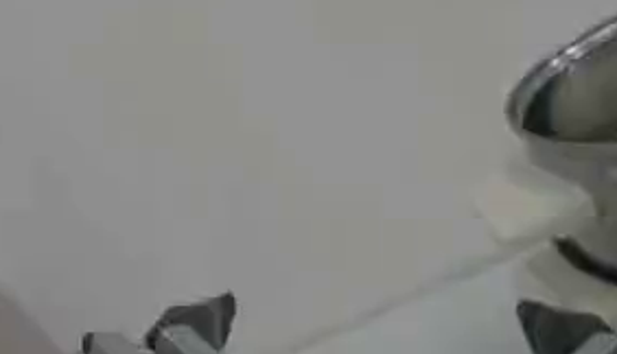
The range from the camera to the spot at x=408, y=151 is 0.687 m.
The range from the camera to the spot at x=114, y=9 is 0.652 m.
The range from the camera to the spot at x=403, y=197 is 0.703 m.
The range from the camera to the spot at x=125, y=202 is 0.709 m.
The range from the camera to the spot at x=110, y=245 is 0.724 m.
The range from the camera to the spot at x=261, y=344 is 0.753 m.
